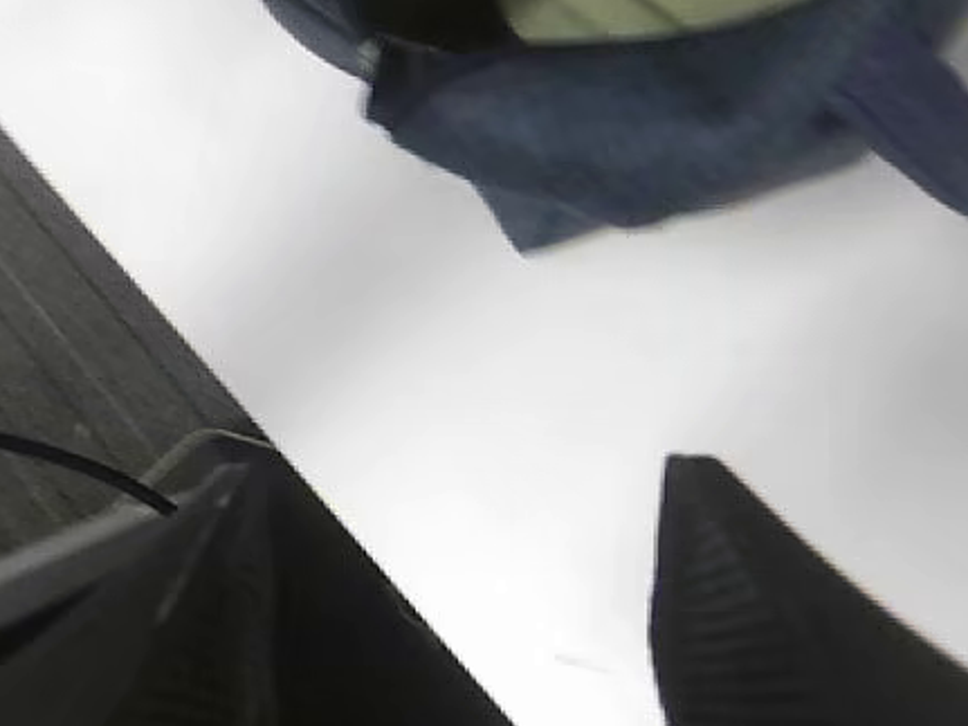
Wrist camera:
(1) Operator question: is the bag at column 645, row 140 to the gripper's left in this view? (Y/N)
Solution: N.
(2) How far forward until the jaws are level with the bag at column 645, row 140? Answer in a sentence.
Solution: The remaining forward travel before the fingers are even with the bag at column 645, row 140 is 7.0 cm.
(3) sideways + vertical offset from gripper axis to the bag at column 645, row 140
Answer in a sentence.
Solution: To center the bag at column 645, row 140 on the tool axis, the gripper moves 3.1 cm right and 2.4 cm up.
